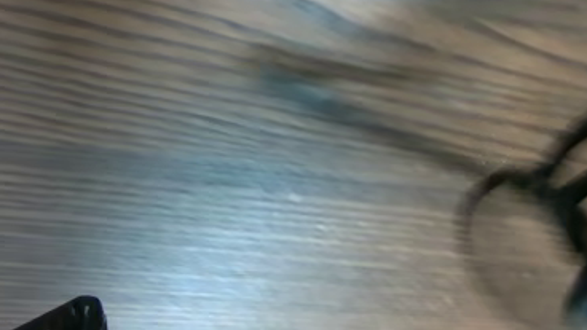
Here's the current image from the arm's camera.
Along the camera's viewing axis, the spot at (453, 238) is 0.233m out.
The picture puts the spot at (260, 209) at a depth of 0.214m.
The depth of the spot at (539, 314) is 0.261m.
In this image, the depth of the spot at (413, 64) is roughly 0.194m.
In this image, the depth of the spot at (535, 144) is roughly 0.215m.
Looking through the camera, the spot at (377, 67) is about 0.193m away.
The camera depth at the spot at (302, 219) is 0.219m.
